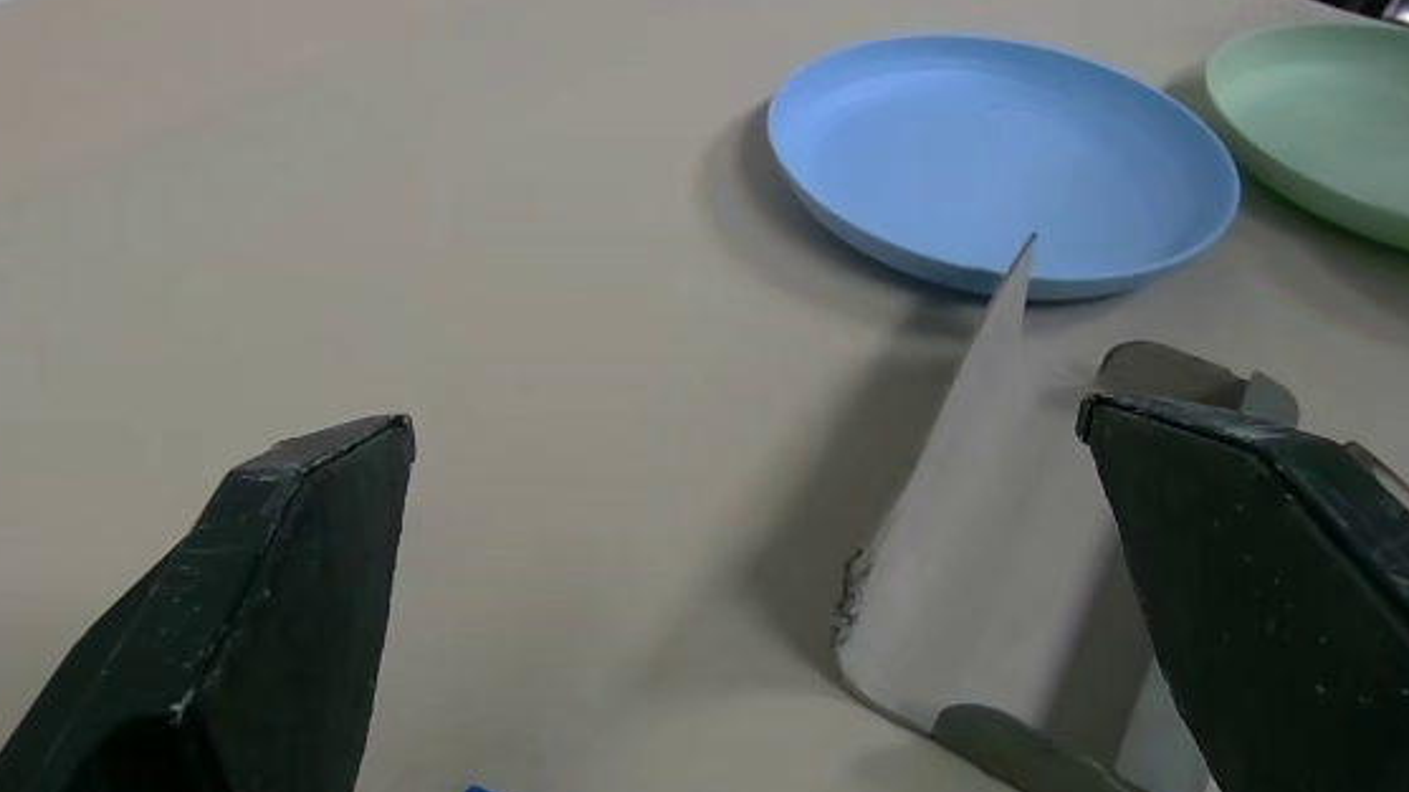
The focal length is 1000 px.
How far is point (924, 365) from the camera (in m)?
0.348
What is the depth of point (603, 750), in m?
0.246
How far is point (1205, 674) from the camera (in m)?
0.083
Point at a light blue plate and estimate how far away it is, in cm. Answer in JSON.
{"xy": [932, 148], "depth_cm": 43.1}
